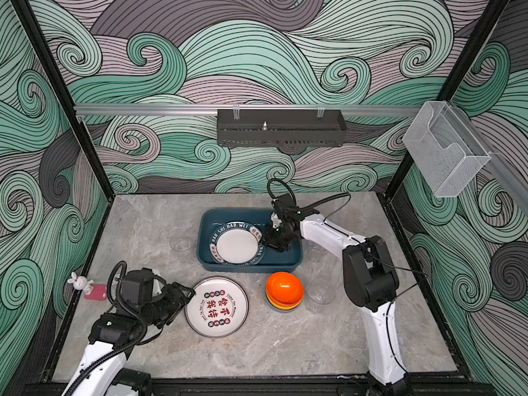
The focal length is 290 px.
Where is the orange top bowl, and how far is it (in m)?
(283, 288), 0.917 m
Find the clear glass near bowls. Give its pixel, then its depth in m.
(320, 295), 0.939 m
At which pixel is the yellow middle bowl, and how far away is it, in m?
(276, 305), 0.867 m
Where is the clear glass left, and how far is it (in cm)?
(179, 241), 104.8 cm
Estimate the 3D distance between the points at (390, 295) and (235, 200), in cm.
75.1
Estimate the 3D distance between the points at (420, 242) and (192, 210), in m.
0.88
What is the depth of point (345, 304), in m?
0.93
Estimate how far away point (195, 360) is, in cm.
82.4
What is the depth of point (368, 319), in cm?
61.4
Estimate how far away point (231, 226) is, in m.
1.10
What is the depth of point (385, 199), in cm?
128.6
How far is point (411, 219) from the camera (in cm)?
114.9
